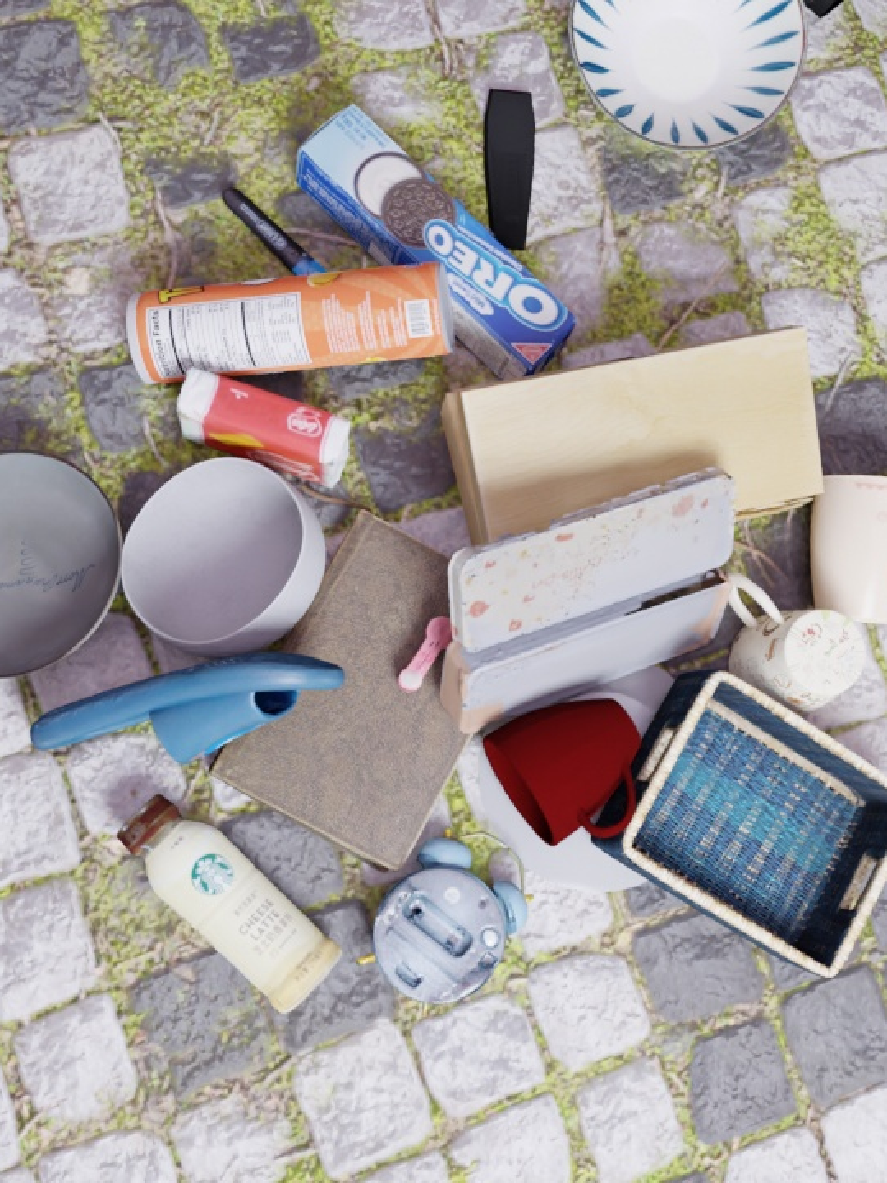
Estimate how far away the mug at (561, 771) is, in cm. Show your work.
Edges: (482, 741), (641, 741)
Real size across the view ≈ 10.6 cm
Apparent size = 641 − 482 = 159 px
Focal length ≈ 1510 px
Distance from the camera = focal length × real size ÷ apparent size = 1510 × 10.6 ÷ 159 = 100.7 cm
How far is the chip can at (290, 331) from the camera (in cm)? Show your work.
Edges: (128, 341), (448, 306)
Real size across the view ≈ 22.0 cm
Apparent size = √((448 − 128)² + (341 − 306)²) = 322 px
Distance from the camera = focal length × real size ÷ apparent size = 1510 × 22.0 ÷ 322 = 103.2 cm
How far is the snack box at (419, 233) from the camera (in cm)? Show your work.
Edges: (314, 131), (551, 360)
Real size across the view ≈ 23.7 cm
Apparent size = √((551 − 314)² + (360 − 131)²) = 330 px
Distance from the camera = focal length × real size ÷ apparent size = 1510 × 23.7 ÷ 330 = 108.4 cm
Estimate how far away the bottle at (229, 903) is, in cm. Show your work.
Edges: (138, 812), (318, 986)
Real size across the view ≈ 16.4 cm
Apparent size = √((318 − 138)² + (986 − 812)²) = 250 px
Distance from the camera = focal length × real size ÷ apparent size = 1510 × 16.4 ÷ 250 = 99.1 cm
